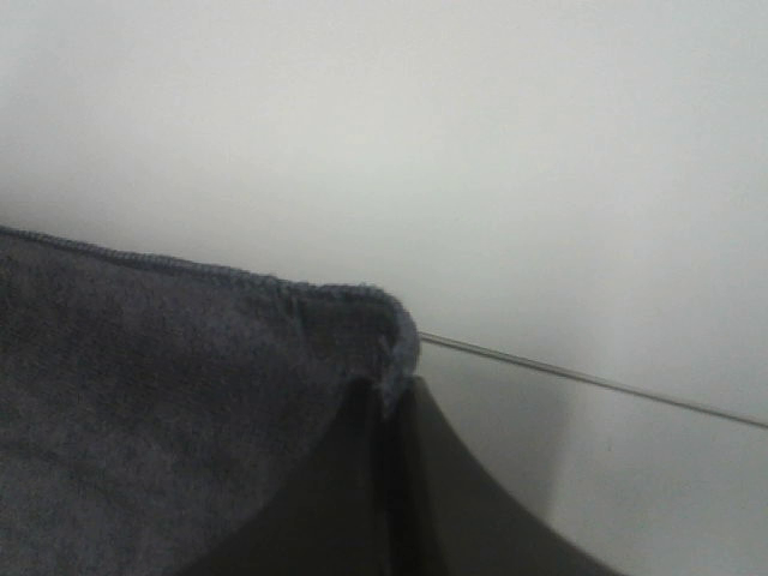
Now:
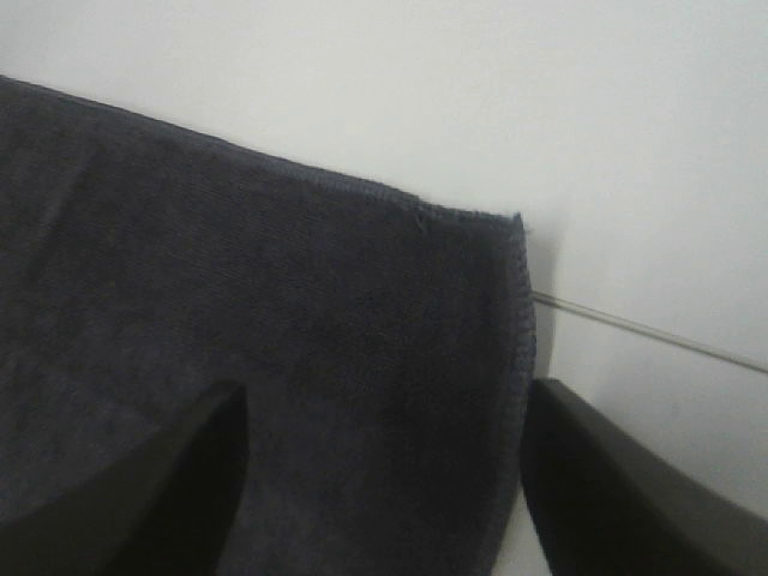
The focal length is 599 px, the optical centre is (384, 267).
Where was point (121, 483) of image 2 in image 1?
on the gripper
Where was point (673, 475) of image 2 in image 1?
on the gripper
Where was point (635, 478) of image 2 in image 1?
on the gripper
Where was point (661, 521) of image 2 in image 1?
on the gripper
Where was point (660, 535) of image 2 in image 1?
on the gripper
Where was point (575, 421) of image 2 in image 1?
on the gripper
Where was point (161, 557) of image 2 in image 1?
on the gripper
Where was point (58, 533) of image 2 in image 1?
on the gripper
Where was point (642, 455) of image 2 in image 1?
on the gripper
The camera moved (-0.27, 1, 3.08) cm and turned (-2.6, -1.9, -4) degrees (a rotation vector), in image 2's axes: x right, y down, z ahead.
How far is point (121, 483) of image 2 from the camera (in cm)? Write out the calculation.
Match in image 1: it moves with the camera, so can't triangulate
Estimated depth: about 8.0 cm
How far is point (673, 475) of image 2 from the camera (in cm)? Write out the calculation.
Match in image 1: it moves with the camera, so can't triangulate
Estimated depth: about 8.4 cm
